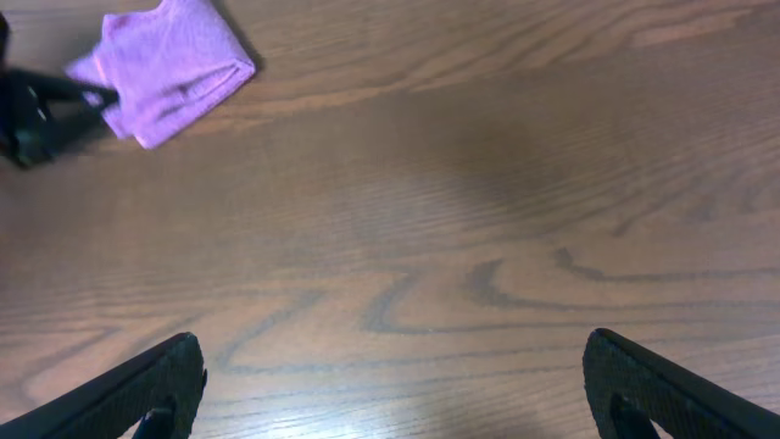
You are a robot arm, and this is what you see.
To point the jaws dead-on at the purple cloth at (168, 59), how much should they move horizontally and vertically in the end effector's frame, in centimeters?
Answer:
You'd move 22 cm to the left and 5 cm up.
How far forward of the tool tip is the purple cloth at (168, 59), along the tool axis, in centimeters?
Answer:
35 cm in the pointing direction.
